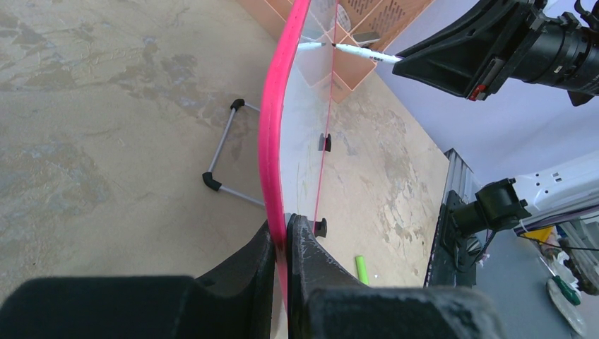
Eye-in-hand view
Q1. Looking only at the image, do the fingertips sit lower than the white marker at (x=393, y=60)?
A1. Yes

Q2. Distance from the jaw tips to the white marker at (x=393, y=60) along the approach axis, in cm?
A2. 23.1 centimeters

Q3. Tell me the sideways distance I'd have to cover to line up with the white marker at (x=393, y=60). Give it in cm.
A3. Right 10.6 centimeters

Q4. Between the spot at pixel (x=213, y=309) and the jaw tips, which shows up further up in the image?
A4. The jaw tips

